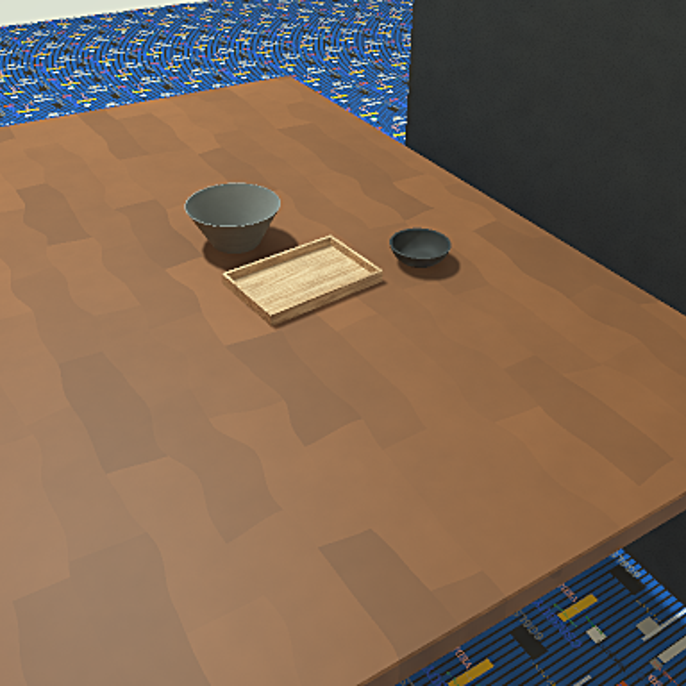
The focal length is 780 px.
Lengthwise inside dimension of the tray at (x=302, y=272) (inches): 6
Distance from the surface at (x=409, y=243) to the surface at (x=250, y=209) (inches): 9
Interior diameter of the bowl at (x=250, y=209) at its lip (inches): 5
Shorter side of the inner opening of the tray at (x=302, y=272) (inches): 4
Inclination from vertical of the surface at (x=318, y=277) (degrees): 90
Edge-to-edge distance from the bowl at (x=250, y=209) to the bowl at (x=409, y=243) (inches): 6
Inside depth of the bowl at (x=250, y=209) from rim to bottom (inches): 2
